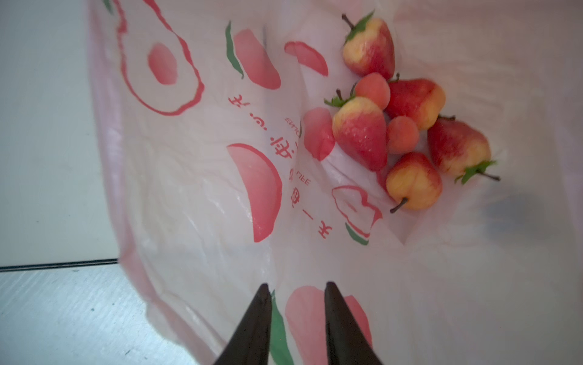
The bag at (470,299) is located 10.5 in from the end effector's fingertips.
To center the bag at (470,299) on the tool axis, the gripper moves 8.1 in right and 5.6 in down.
